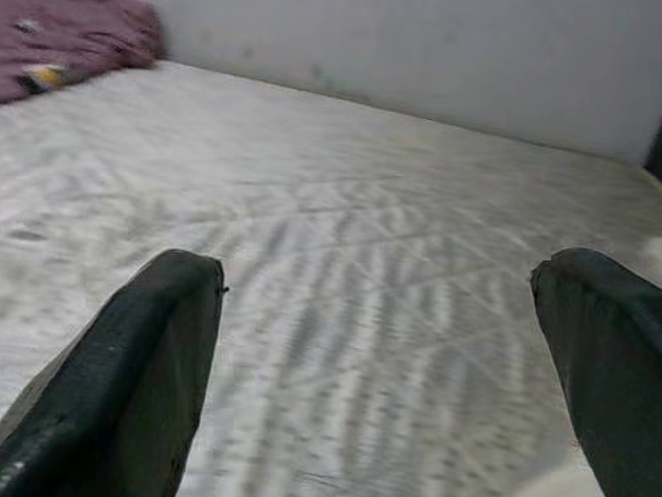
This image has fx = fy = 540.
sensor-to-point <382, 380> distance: 46.0 cm
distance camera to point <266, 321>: 50.2 cm
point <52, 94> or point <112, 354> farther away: point <52, 94>
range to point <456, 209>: 82.8 cm
